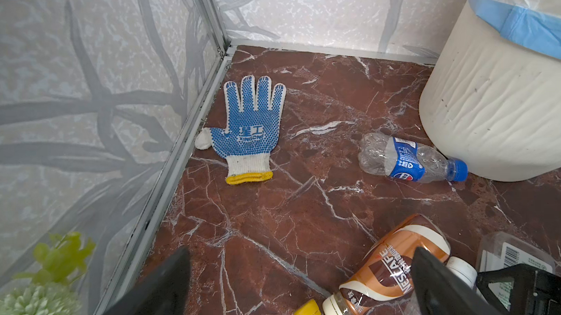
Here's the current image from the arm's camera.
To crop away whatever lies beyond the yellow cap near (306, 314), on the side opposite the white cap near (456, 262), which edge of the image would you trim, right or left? Left
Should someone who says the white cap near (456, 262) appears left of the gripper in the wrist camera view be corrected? Yes
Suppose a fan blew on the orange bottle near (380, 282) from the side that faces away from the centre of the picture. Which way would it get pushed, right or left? Left
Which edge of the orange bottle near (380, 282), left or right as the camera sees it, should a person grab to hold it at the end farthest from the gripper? Right
